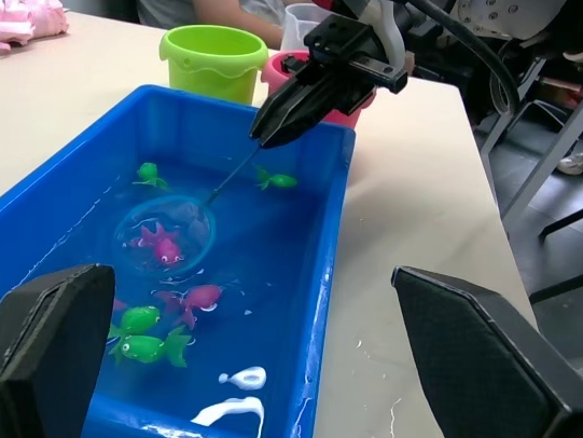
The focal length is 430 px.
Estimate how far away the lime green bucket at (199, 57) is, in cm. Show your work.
True size ≈ 10.6 cm
Endpoints: (160, 48), (257, 70)
Apparent size = √((257 − 160)² + (70 − 48)²) = 99 px
Distance from the camera = focal length × true size / apparent size = 430 × 10.6 / 99 = 46.0 cm
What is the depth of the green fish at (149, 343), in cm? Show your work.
True size ≈ 3.8 cm
Endpoints: (117, 342), (184, 346)
Apparent size = √((184 − 117)² + (346 − 342)²) = 67 px
Distance from the camera = focal length × true size / apparent size = 430 × 3.8 / 67 = 24.4 cm
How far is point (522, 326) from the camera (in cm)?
6.7
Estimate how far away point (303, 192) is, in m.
0.38
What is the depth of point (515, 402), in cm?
6.2
